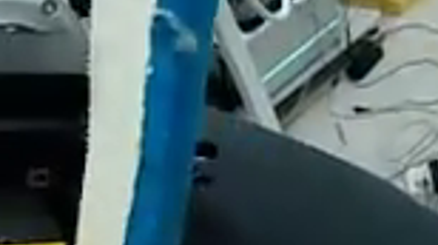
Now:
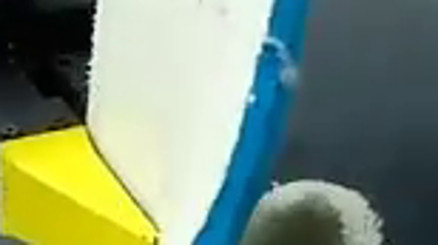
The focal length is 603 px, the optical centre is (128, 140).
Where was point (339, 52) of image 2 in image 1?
out of view
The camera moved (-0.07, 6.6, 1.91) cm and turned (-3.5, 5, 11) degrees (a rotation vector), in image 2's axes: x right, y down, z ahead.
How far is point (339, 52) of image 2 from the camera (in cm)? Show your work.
Same point in image 1: out of view, so can't triangulate
Estimated depth ≈ 26.1 cm
